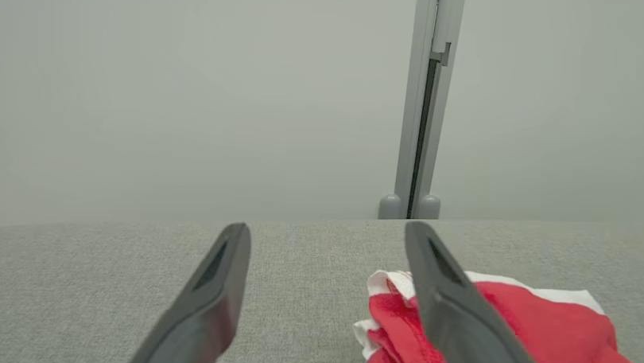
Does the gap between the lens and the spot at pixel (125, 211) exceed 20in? yes
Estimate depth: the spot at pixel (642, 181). 72.0cm
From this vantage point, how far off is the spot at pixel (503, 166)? 70.9cm
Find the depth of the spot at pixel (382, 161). 70.6cm
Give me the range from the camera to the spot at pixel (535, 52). 62.4cm
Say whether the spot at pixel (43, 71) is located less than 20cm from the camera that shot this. no
